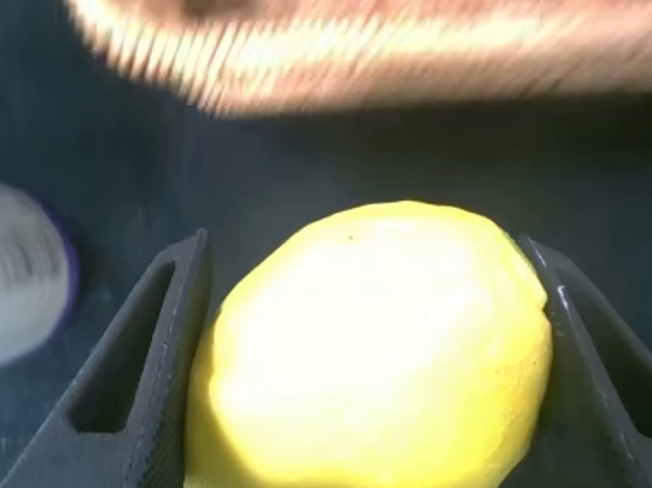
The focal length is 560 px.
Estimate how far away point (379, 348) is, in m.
0.088
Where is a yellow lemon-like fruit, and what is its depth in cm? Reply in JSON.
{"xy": [370, 372], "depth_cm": 8.7}
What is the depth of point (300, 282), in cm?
9.6
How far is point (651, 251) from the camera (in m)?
0.192
